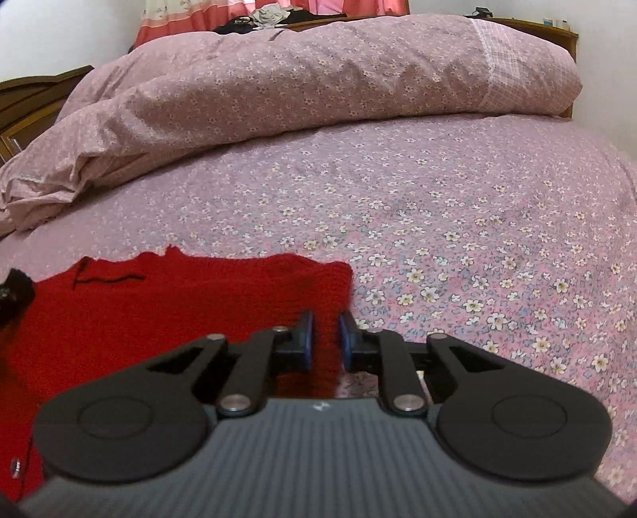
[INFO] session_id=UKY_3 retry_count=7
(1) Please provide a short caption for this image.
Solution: A black two-fingered gripper is positioned at a red knitted garment on a bed with floral bedding.
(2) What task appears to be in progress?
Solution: Handling or folding a garment
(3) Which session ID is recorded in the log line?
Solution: UKY_3
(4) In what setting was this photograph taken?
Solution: A bedroom, at a bed
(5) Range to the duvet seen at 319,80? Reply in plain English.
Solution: The camera depth at the duvet seen at 319,80 is 39.2 cm.
